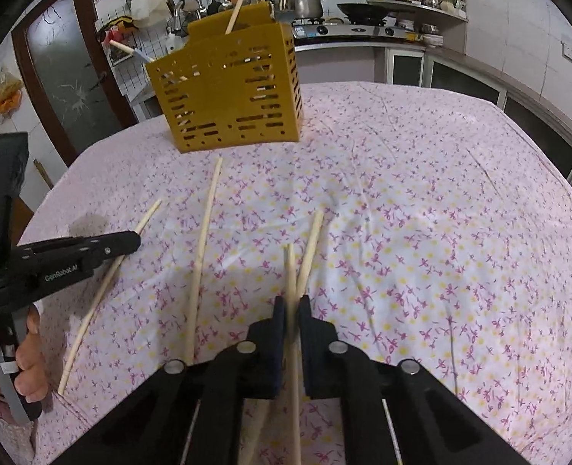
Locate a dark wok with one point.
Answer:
[361, 9]

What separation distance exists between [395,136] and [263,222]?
0.564 ft

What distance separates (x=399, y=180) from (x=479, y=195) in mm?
80

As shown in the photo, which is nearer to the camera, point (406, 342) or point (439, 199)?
point (406, 342)

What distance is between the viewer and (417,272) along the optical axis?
0.13 meters

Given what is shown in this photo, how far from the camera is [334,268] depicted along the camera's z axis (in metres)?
0.14

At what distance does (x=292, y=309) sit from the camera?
12.3cm

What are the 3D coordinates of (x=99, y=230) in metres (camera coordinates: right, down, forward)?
(-0.214, -0.004, 0.207)

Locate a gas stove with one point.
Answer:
(347, 28)

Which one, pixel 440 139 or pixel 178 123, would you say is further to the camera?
pixel 178 123

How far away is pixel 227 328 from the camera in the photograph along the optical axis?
126 mm

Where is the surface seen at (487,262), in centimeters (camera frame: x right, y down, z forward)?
(14.0, 2.0, 11.8)

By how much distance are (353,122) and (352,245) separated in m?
0.17

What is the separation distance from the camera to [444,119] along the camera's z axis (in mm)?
238

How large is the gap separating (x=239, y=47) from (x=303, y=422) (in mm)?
276

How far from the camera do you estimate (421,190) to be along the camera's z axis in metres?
0.17

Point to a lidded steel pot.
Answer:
(308,4)

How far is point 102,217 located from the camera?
222 mm

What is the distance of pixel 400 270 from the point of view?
130 millimetres

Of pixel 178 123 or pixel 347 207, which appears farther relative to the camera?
pixel 178 123
